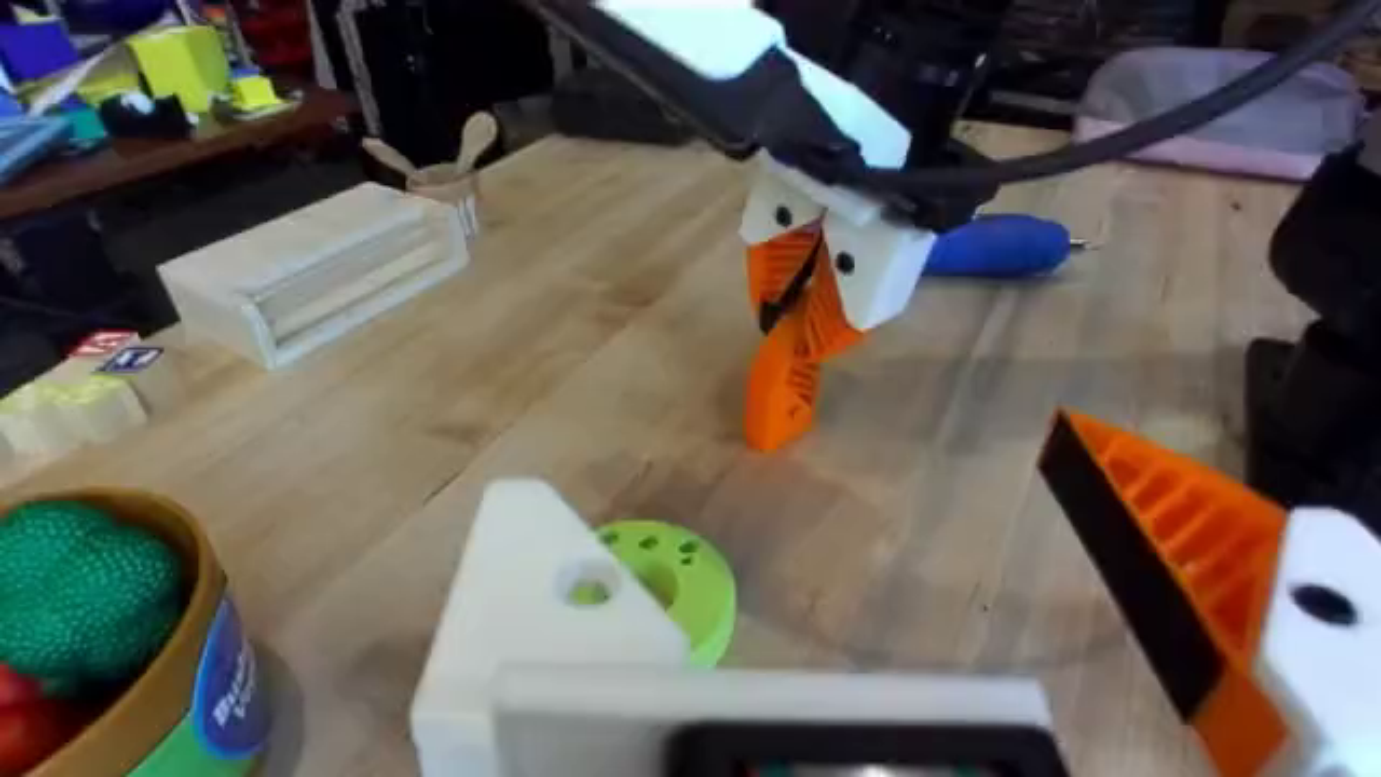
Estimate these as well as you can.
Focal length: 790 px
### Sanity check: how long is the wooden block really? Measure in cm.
22.0 cm

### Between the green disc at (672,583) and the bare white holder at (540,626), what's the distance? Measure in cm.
26.4 cm

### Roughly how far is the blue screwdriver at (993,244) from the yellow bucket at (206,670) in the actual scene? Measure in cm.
54.8 cm

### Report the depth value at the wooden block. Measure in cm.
58.5 cm

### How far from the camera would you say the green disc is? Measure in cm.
36.2 cm

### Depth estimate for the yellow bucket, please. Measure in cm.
25.7 cm

